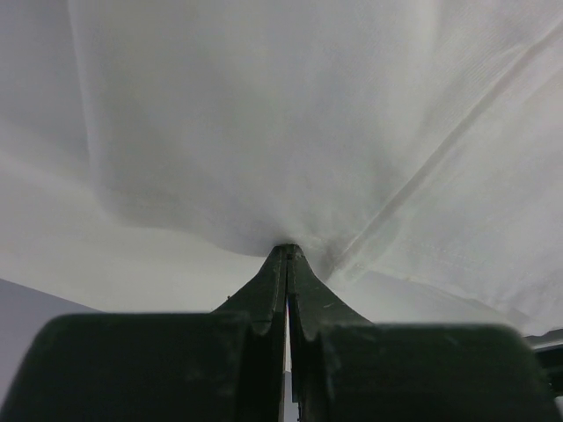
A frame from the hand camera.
[request] How far away from the viewer does the spot at pixel (x=397, y=257) sit? No need to be exact.
[reply] 0.16 m
[request] Could you estimate how far the spot at pixel (x=215, y=206) is from the camera? No need to be exact.
[reply] 0.14 m
[request] Which is the more faraway one, the spot at pixel (x=262, y=47) or the spot at pixel (x=62, y=165)?
[reply] The spot at pixel (x=62, y=165)
[request] From where this photo was taken, how far away is the spot at pixel (x=399, y=40)? No need to be exact.
[reply] 0.09 m
